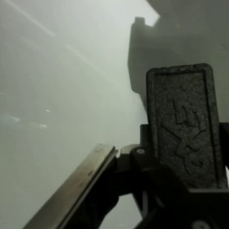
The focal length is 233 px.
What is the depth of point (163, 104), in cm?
16.5
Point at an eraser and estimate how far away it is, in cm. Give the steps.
Pixel: (181, 92)
Opposite edges: (151, 133), (219, 124)
Apparent size = sqrt((219 - 151)^2 + (133 - 124)^2) = 69 px
Real size: about 4.8 cm
Depth = focal length * real size / apparent size = 233 * 4.8 / 69 = 16.2 cm
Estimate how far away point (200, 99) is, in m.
0.167
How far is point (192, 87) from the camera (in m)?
0.170
